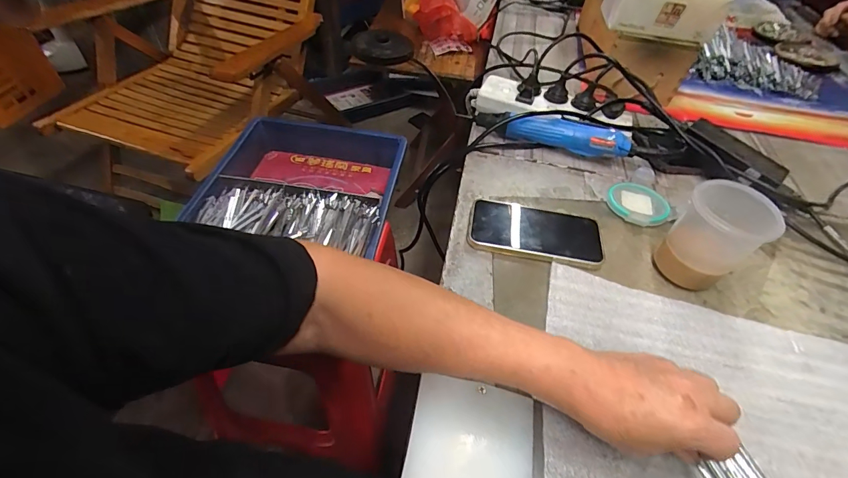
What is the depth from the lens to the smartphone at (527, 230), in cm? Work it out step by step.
Opposite edges: (469, 220), (602, 244)
Real span parallel to the image plane ≈ 15.4 cm
Apparent span = √((602 − 469)² + (244 − 220)²) = 135 px
Focal length ≈ 400 px
Distance = focal length × real span / apparent span = 400 × 15.4 / 135 = 45.6 cm
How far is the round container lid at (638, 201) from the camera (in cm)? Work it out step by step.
Opposite edges: (606, 194), (670, 215)
Real span parallel to the image plane ≈ 8.5 cm
Apparent span = √((670 − 606)² + (215 − 194)²) = 67 px
Distance = focal length × real span / apparent span = 400 × 8.5 / 67 = 50.7 cm
